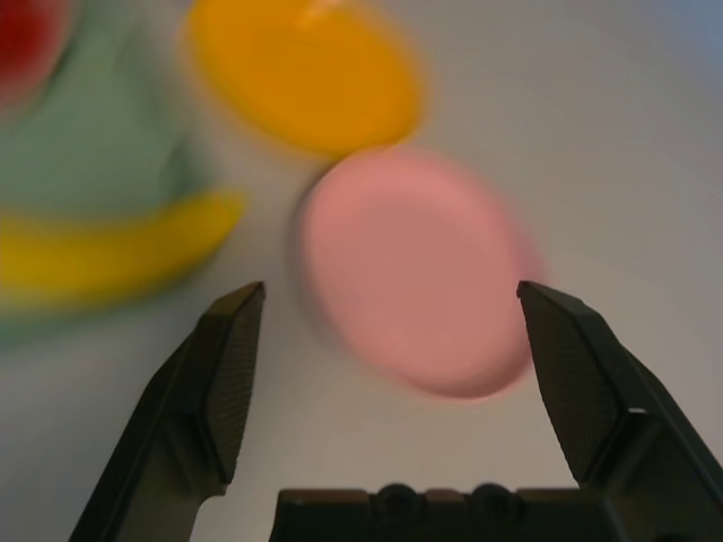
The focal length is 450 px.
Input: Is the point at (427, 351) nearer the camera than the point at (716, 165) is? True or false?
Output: True.
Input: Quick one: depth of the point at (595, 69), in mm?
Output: Roughly 526 millimeters.
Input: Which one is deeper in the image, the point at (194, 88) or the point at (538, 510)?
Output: The point at (194, 88).
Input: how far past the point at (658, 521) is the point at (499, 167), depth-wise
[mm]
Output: Roughly 327 millimeters.
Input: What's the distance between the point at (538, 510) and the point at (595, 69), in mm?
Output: Roughly 600 millimeters.
